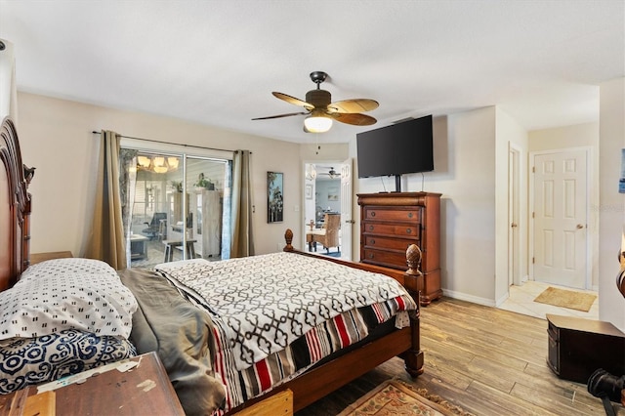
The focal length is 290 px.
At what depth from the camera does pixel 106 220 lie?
3.60 m

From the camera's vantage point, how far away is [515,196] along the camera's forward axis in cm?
439

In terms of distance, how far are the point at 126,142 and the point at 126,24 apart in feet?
7.36

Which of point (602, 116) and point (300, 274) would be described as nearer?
point (300, 274)

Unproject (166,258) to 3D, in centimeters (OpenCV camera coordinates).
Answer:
(-219, 75, 437)

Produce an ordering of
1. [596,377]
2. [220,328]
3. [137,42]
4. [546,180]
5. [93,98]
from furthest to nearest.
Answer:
[546,180]
[93,98]
[137,42]
[596,377]
[220,328]

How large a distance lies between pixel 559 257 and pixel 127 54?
598cm

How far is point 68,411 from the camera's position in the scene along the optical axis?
722mm

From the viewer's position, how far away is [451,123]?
3.92 meters

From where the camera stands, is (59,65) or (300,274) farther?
(59,65)

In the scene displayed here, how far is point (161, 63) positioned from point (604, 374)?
13.1ft

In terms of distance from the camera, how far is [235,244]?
473 cm

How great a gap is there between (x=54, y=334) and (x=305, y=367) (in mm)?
1063

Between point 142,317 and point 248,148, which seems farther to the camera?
point 248,148

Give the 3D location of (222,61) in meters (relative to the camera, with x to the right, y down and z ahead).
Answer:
(-0.78, -1.26, 2.50)

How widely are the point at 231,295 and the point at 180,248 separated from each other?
10.3 feet

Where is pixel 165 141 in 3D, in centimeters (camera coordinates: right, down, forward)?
(-210, -96, 417)

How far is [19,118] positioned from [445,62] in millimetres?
4401

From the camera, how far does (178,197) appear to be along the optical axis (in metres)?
4.41

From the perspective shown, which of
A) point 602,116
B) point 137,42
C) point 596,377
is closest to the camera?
point 596,377

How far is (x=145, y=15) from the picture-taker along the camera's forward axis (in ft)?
6.18

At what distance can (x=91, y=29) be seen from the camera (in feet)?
6.70

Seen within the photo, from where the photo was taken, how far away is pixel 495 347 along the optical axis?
2.58m
